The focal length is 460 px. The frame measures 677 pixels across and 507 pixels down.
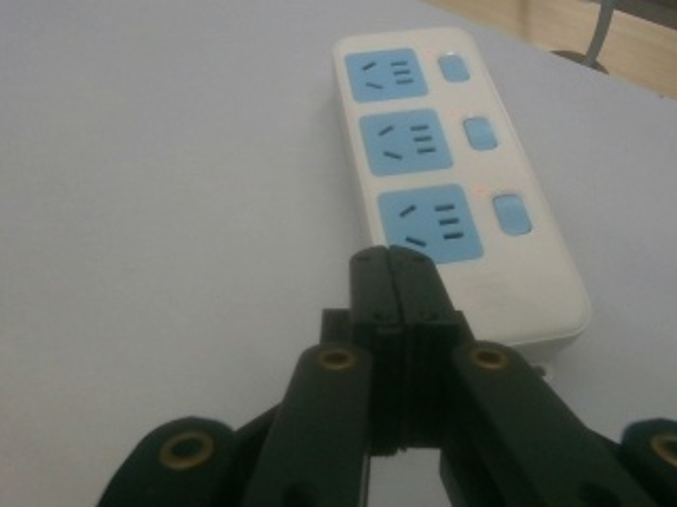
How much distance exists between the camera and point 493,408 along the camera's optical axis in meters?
0.06

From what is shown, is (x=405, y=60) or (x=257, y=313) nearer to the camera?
(x=257, y=313)

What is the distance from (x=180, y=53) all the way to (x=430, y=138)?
164 mm

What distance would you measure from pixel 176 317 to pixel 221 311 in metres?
0.02

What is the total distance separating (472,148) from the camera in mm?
191

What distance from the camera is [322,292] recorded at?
0.631ft

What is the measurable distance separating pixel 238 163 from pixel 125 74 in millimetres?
95

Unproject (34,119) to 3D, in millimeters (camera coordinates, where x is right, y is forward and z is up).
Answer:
(-160, 242, 71)

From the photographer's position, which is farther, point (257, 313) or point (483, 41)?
point (483, 41)

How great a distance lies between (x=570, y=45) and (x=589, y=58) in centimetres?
2.1

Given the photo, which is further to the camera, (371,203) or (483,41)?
(483,41)

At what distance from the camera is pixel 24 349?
18.2 cm

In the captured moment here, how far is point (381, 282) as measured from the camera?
97 millimetres

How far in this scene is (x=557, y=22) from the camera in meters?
0.31

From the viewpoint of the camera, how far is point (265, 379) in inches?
6.89

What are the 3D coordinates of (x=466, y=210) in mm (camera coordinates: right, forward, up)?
(49, 175, 17)

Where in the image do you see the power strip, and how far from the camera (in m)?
(455, 176), 0.184 m

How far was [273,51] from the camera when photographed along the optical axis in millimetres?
267
